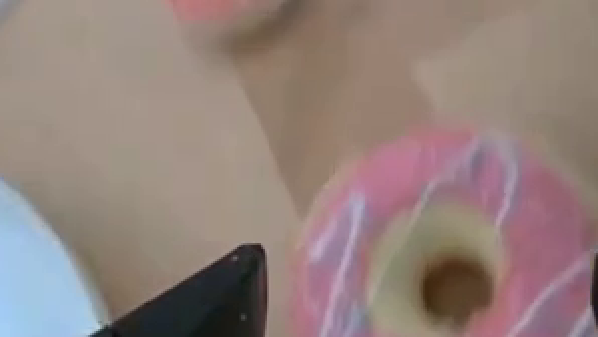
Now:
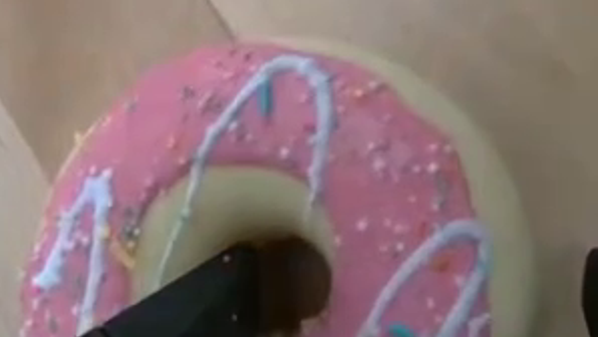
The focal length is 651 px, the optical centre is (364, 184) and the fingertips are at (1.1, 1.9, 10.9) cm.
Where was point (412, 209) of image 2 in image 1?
[562, 247]
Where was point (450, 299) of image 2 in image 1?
[582, 309]
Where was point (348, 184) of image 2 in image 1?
[521, 226]
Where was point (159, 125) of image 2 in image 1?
[402, 172]
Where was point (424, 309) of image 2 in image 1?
[564, 312]
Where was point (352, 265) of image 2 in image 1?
[518, 278]
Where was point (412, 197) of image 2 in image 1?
[563, 239]
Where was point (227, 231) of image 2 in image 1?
[433, 246]
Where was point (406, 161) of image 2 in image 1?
[560, 217]
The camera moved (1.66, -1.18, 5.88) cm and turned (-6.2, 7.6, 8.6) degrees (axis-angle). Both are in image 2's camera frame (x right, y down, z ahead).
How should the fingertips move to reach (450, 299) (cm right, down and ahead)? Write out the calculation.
Same point in image 1: (582, 309)
Lens distortion: small
With the camera's turn undone = (582, 309) rotated by (6.2, -7.6, -8.6) degrees = (498, 208)
Shift in y = 208 - 299 = -91 px
Pixels from centre = 208 - 184 = 24 px
Depth = (focal length * move down - pixels from centre * move ahead) / shift = (651 * (-1.18) - 24 * 5.88) / (-91) = (-768.18 - 141.12) / (-91) = -909.3 / (-91) = 10.0 cm
Right of the camera = (x - centre x) * depth / focal length = (450 - 364) * 10.0 / 651 = 1.3 cm
Down from the camera = (y - centre y) * depth / focal length = (299 - 184) * 10.0 / 651 = 1.8 cm
Offset = (right, down, depth) - fingertips = (1.3, 1.8, 10.0) - (1.1, 1.9, 10.9) = (0.2, -0.1, -0.9) cm
Between the fingers? yes
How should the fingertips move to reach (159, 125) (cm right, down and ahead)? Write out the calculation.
Same point in image 1: (402, 172)
Lens distortion: small
With the camera's turn undone = (402, 172) rotated by (6.2, -7.6, -8.6) degrees = (308, 102)
Shift in x = 308 - 159 = 149 px
Pixels from centre = 308 - 364 = -56 px
Depth = (focal length * move right - pixels from centre * move ahead) / shift = (651 * 1.66 - (-56) * 5.88) / 149 = (1080.66 - (-329.28)) / 149 = 1409.94 / 149 = 9.5 cm
Right of the camera = (x - centre x) * depth / focal length = (159 - 364) * 9.5 / 651 = -3.0 cm
Down from the camera = (y - centre y) * depth / focal length = (125 - 184) * 9.5 / 651 = -0.9 cm
Offset = (right, down, depth) - fingertips = (-3.0, -0.9, 9.5) - (1.1, 1.9, 10.9) = (-4.1, -2.8, -1.4) cm
Between the fingers? no
